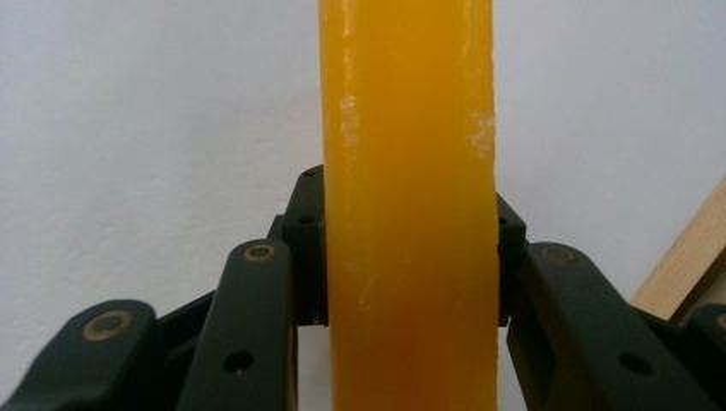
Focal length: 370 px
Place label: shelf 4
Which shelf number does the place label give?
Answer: Shelf 4
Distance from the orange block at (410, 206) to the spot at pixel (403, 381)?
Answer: 1.4 inches
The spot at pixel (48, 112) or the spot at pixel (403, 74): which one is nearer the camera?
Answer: the spot at pixel (403, 74)
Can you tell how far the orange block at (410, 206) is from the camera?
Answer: 2.8 inches
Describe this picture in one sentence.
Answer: A black robotic gripper holds an upright yellow-orange block in front of a plain whitish surface, with a strip of light wood at the right.
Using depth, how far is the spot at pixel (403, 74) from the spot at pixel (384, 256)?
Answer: 1.4 inches
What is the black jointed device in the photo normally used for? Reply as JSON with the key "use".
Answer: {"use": "gripping and holding objects"}
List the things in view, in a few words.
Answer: Yellow-orange block, black gripper, pale surface, light wooden piece
